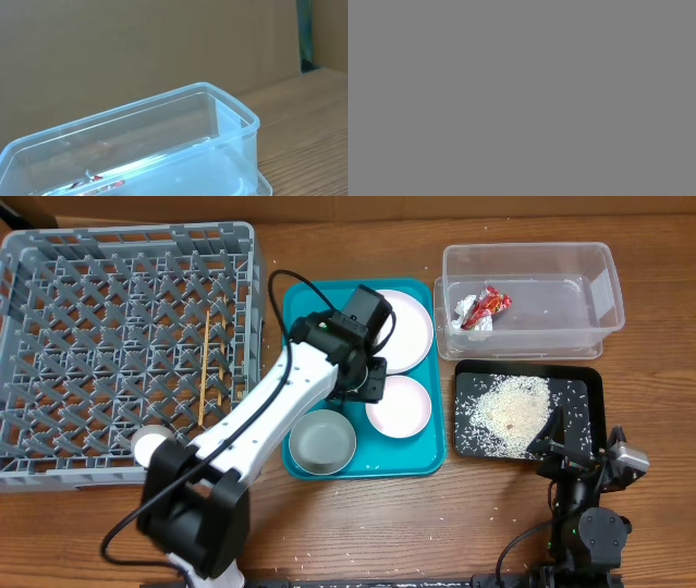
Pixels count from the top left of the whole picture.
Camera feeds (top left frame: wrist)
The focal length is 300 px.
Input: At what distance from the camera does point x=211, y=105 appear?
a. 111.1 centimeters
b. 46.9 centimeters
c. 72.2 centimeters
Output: b
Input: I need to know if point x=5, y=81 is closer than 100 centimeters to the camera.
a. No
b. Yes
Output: b
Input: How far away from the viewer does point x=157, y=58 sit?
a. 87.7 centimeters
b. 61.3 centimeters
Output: b
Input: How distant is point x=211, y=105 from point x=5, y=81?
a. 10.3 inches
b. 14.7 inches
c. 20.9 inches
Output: b
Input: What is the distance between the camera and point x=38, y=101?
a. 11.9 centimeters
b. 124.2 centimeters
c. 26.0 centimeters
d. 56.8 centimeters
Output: d
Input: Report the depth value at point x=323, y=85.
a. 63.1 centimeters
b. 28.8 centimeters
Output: a
